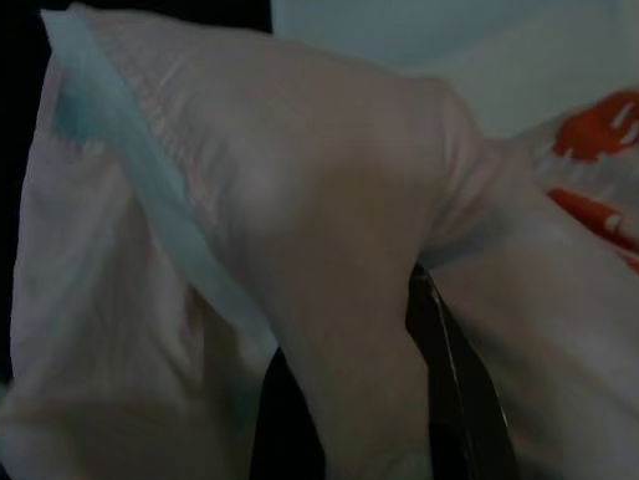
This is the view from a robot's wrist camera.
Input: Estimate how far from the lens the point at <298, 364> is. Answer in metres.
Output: 0.064 m.
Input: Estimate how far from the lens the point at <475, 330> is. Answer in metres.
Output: 0.098 m.
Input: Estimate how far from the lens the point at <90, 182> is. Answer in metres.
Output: 0.147 m.
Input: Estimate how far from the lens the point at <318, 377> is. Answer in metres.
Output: 0.064 m.
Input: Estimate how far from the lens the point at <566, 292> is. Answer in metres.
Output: 0.101 m.
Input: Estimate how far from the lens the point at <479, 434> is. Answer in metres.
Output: 0.064 m.
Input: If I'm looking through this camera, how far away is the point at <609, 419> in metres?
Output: 0.085 m.
